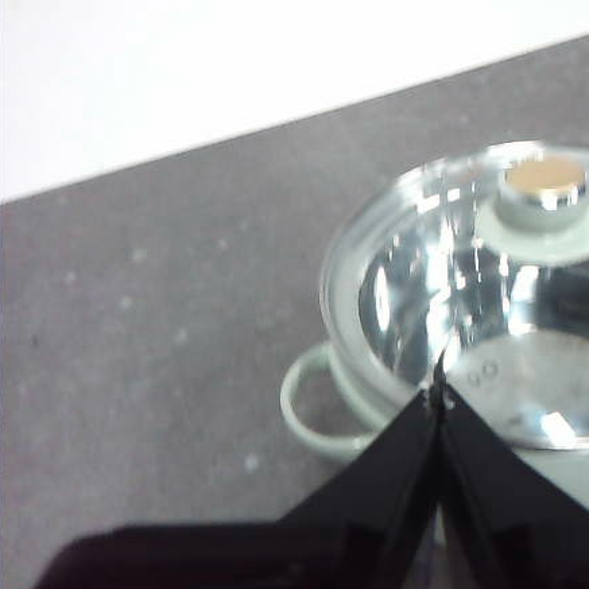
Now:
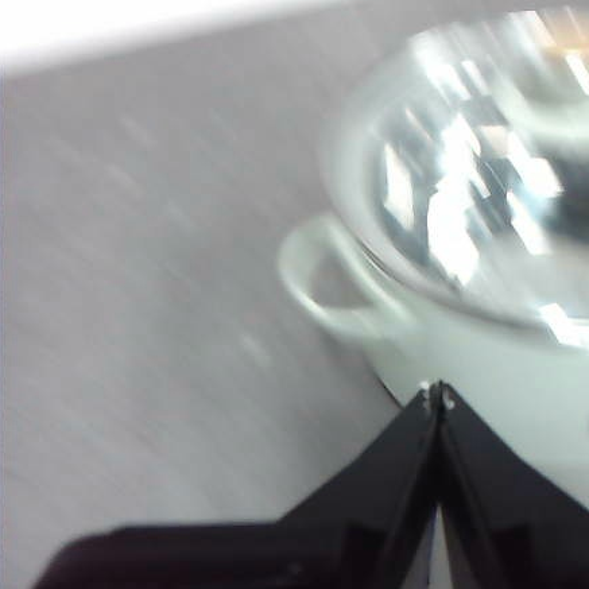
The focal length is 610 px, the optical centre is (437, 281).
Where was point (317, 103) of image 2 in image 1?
[314, 219]
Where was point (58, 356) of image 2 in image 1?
[59, 491]
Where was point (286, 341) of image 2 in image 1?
[286, 463]
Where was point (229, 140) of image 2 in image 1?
[231, 260]
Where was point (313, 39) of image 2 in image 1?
[310, 159]
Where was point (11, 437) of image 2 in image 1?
[11, 579]
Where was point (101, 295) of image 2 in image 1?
[103, 424]
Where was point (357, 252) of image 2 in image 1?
[352, 379]
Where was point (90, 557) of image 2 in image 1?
on the gripper
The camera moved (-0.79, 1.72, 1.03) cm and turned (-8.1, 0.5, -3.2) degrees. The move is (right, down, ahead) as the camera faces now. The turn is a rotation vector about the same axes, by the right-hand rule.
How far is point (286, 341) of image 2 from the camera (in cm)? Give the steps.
Same point in image 1: (286, 463)
Lens distortion: small
Corrected for the turn = (286, 463) rotated by (8.1, -0.5, 3.2) degrees = (278, 364)
Parallax in y = 364 − 341 = 23 px
Pixels from centre = 364 − 281 = 83 px
Depth = (focal length × move down − pixels from centre × move ahead) / parallax = (610 × 1.72 − 83 × 1.03) / 23 = (1049.2 − 85.49) / 23 = 963.71 / 23 = 41.9 cm
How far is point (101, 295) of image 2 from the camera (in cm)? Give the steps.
Same point in image 1: (103, 424)
Lens distortion: small
Corrected for the turn = (103, 424) rotated by (8.1, -0.5, 3.2) degrees = (98, 317)
Parallax in y = 317 − 295 = 22 px
Pixels from centre = 317 − 281 = 36 px
Depth = (focal length × move down − pixels from centre × move ahead) / parallax = (610 × 1.72 − 36 × 1.03) / 22 = (1049.2 − 37.08) / 22 = 1012.12 / 22 = 46.0 cm
